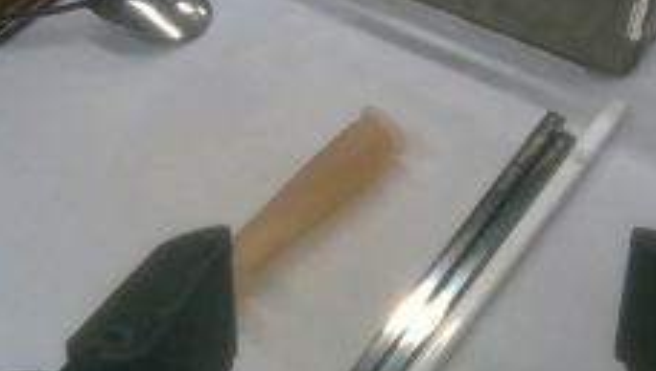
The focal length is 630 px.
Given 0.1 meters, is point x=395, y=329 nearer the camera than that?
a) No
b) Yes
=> a)
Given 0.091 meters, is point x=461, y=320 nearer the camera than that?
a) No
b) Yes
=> a)
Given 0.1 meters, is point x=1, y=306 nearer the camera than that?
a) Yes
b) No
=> b)
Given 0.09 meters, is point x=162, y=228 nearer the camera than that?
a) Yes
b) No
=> b)
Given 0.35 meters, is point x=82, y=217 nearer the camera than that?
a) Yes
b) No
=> a)
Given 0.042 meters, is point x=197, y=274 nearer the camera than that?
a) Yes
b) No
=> b)
